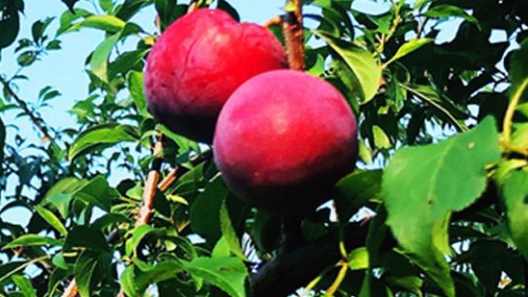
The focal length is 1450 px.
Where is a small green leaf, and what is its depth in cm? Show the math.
Pixel: (436, 187)
Opposite edges: (397, 243), (488, 117)
Span in the image = √((488 − 397)² + (243 − 117)²) = 155 px
Real span ≈ 5.3 cm
Depth = focal length × real span ÷ span in the image = 1450 × 5.3 ÷ 155 = 49.6 cm
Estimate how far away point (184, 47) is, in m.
0.658
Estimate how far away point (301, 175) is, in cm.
58.5
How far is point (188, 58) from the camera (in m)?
0.652
